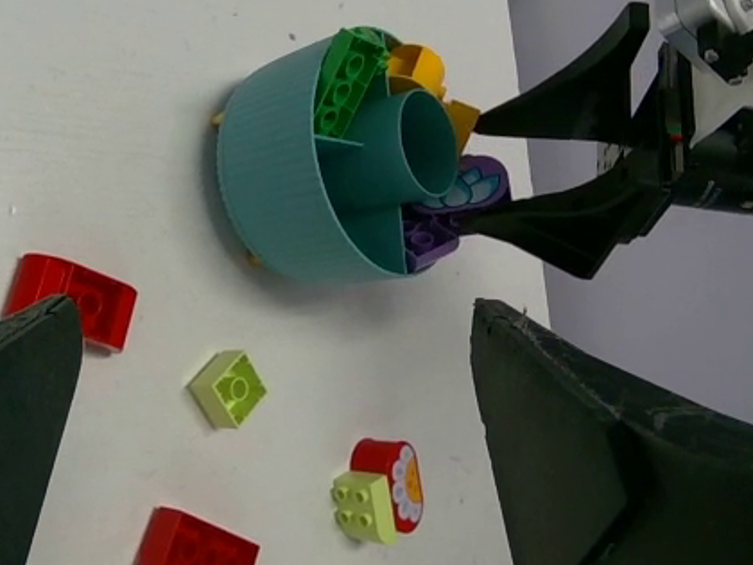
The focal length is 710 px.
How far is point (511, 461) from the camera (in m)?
0.119
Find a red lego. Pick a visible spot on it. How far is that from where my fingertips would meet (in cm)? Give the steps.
Where the fingertips would meet: pixel (273, 313), depth ≈ 14.9 cm
Red lego: pixel (106, 300), depth ≈ 34.5 cm
Ahead = object depth - fingertip depth = 34.5 - 14.9 = 19.6 cm
Right of the fingertips ≈ -8.9 cm
Down from the fingertips ≈ 1.6 cm
Straight-line distance = √(ahead² + right² + down²) = √(19.6² + (-8.9)² + 1.6²) = 21.6 cm
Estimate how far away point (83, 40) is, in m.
0.376
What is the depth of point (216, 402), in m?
0.390
